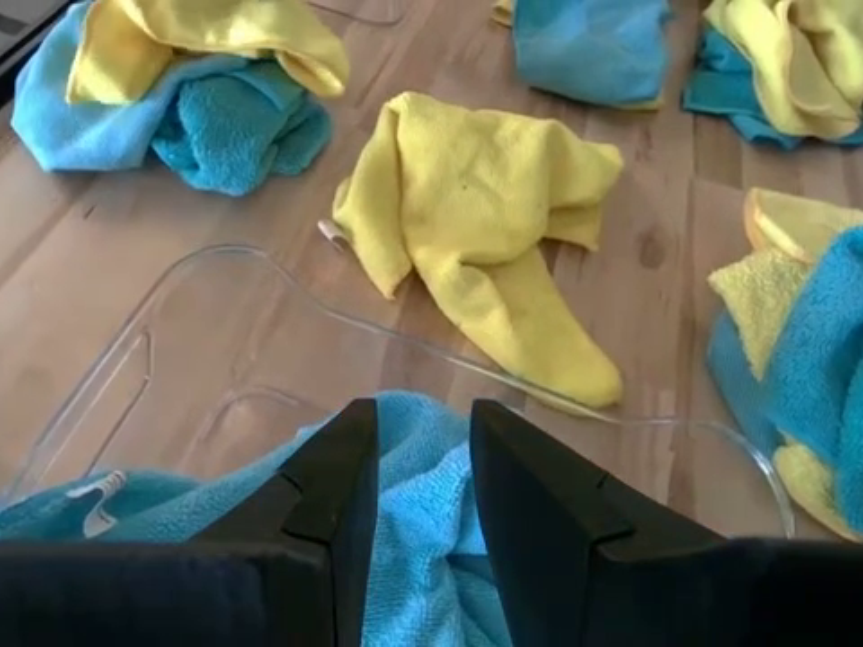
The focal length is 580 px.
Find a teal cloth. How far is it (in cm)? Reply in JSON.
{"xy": [592, 53], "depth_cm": 47.8}
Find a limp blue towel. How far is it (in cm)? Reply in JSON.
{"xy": [243, 132], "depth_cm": 36.3}
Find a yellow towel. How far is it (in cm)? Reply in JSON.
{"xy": [475, 182], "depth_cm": 38.1}
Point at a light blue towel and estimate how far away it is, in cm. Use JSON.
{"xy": [432, 593], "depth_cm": 23.4}
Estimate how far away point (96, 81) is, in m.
0.339
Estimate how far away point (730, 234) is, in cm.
43.7
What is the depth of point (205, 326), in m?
0.344
